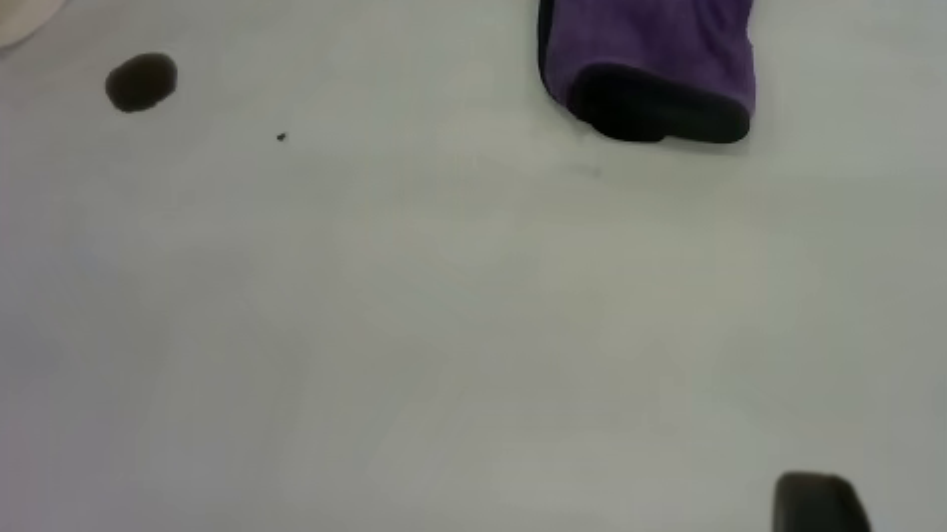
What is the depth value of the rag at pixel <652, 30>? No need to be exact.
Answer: ~23in
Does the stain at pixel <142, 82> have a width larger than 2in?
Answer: No
